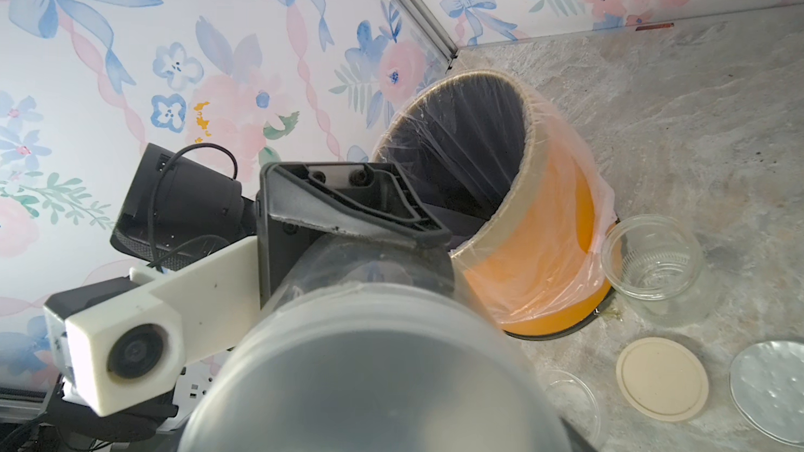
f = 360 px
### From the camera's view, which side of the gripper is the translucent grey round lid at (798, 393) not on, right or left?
left

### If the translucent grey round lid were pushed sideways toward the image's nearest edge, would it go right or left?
right

